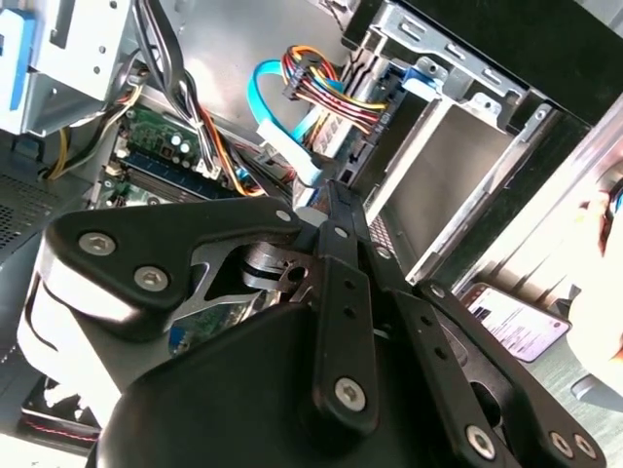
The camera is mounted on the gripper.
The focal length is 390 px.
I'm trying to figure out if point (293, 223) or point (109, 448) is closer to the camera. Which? point (109, 448)
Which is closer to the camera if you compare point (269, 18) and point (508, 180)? point (508, 180)
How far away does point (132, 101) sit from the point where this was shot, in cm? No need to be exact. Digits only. 31
